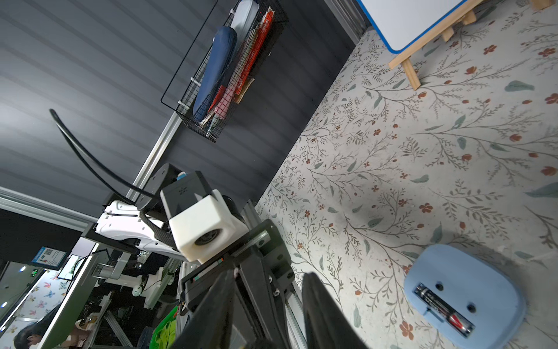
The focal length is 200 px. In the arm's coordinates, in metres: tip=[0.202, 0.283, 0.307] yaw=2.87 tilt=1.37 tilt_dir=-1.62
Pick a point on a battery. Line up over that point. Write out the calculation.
Battery: pixel (454, 318)
Going straight down, the gripper lands at: (459, 348)
Error right in the picture ~ 0.017 m, ignoring height (the point only appears left of the landing spot because of the viewpoint)
Error up in the picture ~ 0.020 m
Picture right, in the arm's axes = (cos(yaw), sin(yaw)) = (cos(2.87), sin(2.87)) = (-0.963, 0.268)
Picture up, in the arm's axes = (-sin(yaw), cos(yaw)) = (-0.268, -0.963)
Move = error right * picture right + error up * picture up = 0.017 * (-0.963, 0.268) + 0.020 * (-0.268, -0.963) = (-0.022, -0.015) m
Target = tip + move = (0.202, 0.283) + (-0.022, -0.015) = (0.180, 0.268) m
Length of the move = sqrt((-0.022)**2 + (-0.015)**2) = 0.027 m
Lined up before moving (within 0.02 m)? 0.027 >= 0.02, so no
